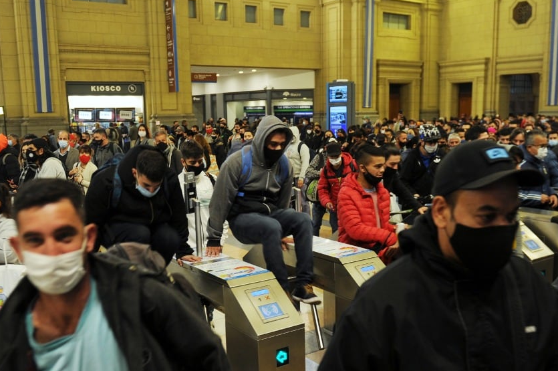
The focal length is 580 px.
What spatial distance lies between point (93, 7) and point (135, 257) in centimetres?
2121

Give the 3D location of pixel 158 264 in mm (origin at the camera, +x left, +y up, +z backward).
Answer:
(444, -291, -2113)

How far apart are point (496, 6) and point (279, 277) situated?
84.6 feet

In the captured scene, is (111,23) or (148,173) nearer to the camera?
(148,173)

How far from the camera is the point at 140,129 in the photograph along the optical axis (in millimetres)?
13021

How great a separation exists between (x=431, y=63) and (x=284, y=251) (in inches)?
1027

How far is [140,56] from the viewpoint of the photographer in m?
22.3

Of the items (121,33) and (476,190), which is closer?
(476,190)

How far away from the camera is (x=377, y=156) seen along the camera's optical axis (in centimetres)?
483

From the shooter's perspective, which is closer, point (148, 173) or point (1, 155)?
point (148, 173)

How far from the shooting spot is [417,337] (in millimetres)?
1583

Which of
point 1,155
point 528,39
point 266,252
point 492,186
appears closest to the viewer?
point 492,186

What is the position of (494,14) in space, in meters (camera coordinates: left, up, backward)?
(-9.81, 7.77, -26.85)

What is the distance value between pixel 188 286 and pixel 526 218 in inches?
189

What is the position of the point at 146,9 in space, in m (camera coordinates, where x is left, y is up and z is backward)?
(4.97, 6.60, -22.21)

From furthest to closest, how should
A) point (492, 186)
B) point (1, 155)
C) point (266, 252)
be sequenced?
point (1, 155) > point (266, 252) > point (492, 186)

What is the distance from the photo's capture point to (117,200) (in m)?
4.38

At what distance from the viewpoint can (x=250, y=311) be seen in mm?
3615

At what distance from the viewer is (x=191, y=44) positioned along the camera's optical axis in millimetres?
24135

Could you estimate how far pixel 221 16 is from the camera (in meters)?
24.9

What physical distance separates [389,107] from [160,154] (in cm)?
2597

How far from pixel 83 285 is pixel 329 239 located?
3970 mm

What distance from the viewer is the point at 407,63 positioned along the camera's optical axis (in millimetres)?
28644
